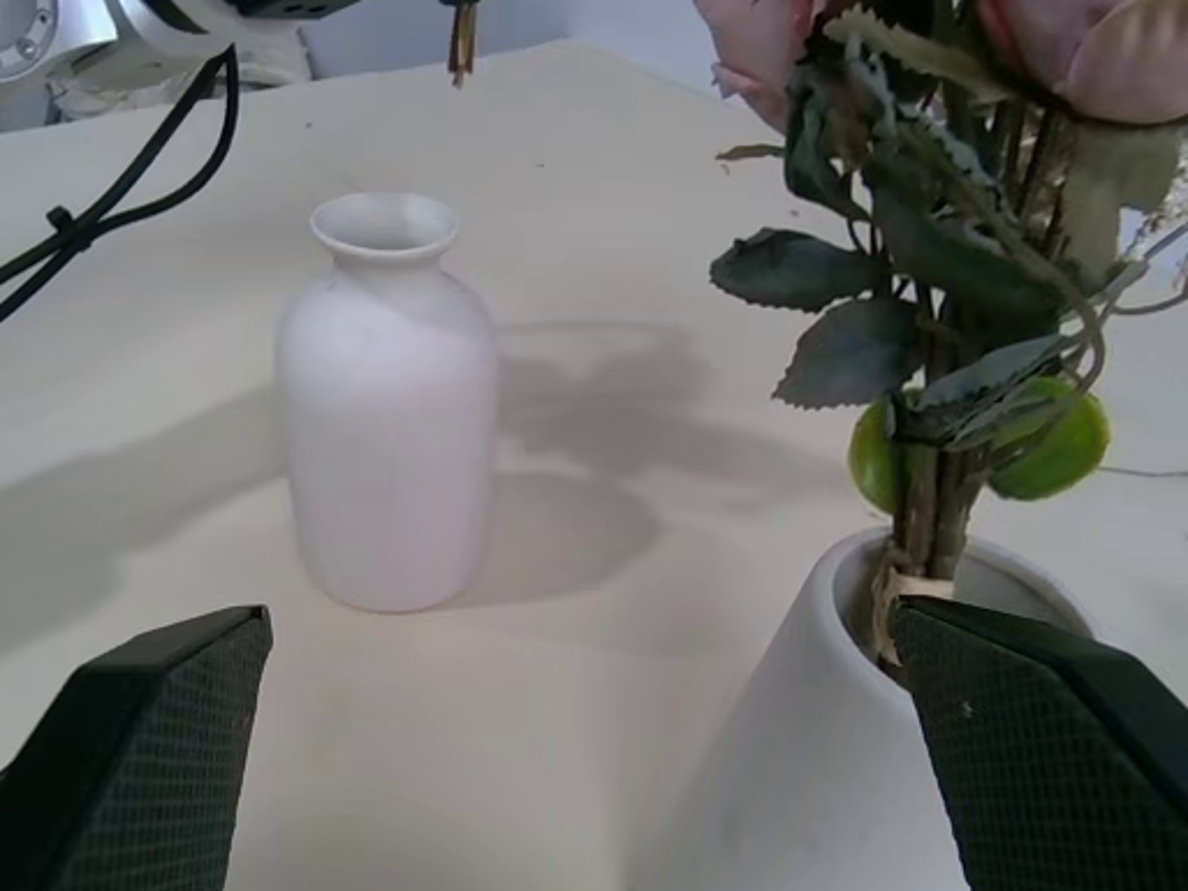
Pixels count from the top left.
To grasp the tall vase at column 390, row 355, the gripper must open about 7.1 centimetres.
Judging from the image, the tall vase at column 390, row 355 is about 14.3 centimetres long.
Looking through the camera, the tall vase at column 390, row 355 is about 27.9 centimetres away.
